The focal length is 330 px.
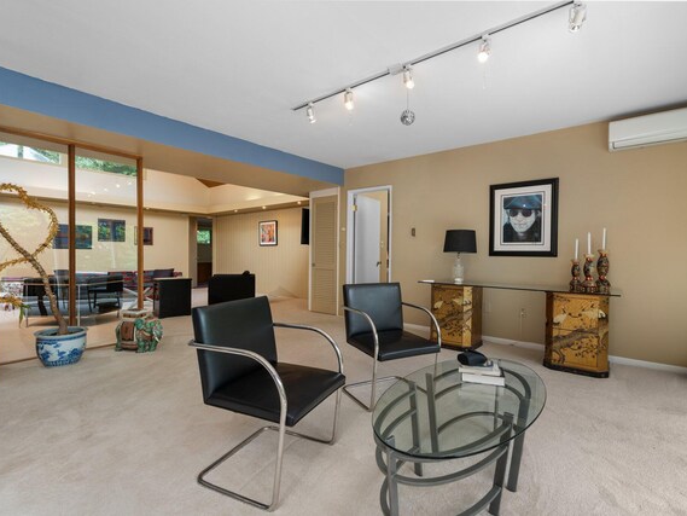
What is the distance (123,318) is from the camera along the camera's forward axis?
154 inches

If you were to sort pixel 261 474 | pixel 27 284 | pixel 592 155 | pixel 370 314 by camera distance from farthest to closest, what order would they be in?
pixel 27 284 → pixel 592 155 → pixel 370 314 → pixel 261 474

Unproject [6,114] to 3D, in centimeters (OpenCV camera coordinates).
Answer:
(-286, -122, 294)

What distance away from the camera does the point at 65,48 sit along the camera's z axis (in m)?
2.44

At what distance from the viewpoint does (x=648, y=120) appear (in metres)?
2.97

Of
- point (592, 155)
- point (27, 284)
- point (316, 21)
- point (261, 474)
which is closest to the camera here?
point (261, 474)

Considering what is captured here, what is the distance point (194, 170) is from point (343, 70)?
3165 millimetres

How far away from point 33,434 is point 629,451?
11.6 feet

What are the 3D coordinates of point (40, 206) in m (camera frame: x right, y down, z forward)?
(-2.96, -0.51, 3.38)

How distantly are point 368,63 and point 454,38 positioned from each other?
0.64 meters

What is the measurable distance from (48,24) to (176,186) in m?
7.31

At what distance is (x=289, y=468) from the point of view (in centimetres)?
176

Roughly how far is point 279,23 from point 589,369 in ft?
12.4

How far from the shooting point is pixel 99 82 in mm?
2900

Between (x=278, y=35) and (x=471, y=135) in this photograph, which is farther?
(x=471, y=135)

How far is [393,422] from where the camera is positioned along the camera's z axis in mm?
1425

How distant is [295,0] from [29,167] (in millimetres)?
3865

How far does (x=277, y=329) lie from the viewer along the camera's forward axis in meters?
4.92

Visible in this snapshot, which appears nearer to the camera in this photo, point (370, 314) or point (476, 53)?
point (476, 53)

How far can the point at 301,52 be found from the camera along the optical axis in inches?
93.8

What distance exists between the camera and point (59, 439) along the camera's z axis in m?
2.04

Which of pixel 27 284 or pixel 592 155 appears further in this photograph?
pixel 27 284

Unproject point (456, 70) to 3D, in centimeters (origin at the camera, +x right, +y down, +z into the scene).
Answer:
(89, -146, 254)
